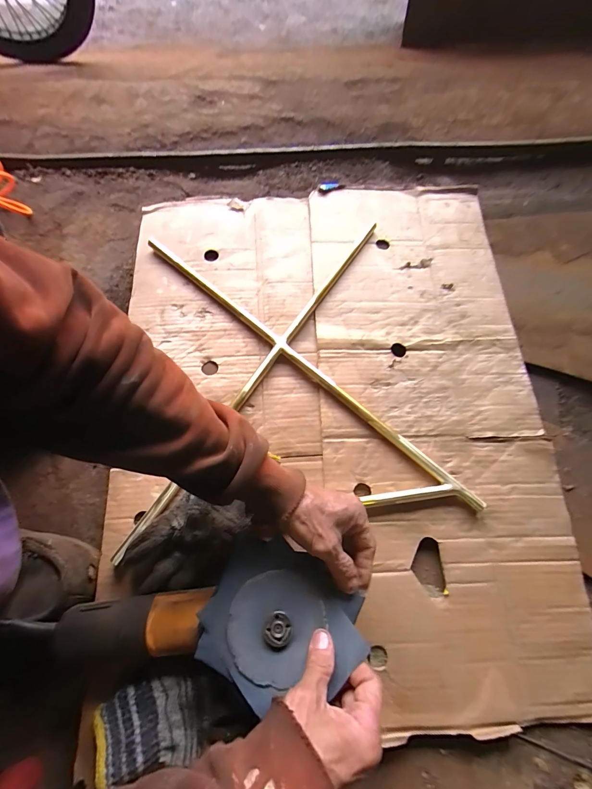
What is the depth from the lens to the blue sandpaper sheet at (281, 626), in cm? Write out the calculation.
Edges: (218, 584), (346, 684)
Actual span across the line of sight ≈ 16.2 cm
Apparent span = √((346 - 218)² + (684 - 584)²) = 162 px
Focal length ≈ 330 px
Distance from the camera = focal length · actual span / apparent span = 330 · 16.2 / 162 = 33.0 cm
